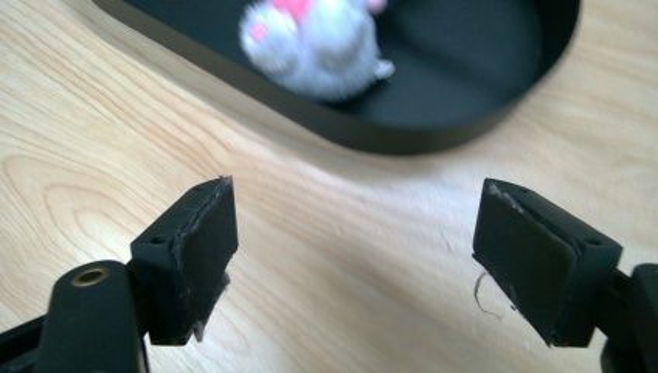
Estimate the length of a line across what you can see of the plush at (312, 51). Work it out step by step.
Actual size: about 5.5 cm
Opposite edges: (242, 51), (377, 51)
Apparent size = 377 - 242 = 135 px
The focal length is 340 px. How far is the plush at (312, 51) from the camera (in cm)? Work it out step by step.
Depth = focal length * actual size / apparent size = 340 * 5.5 / 135 = 13.9 cm
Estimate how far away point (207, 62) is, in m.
0.167
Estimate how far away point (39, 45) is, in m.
0.191
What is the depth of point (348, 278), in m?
0.141
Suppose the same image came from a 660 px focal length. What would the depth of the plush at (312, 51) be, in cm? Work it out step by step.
Depth = focal length * actual size / apparent size = 660 * 5.5 / 135 = 26.9 cm
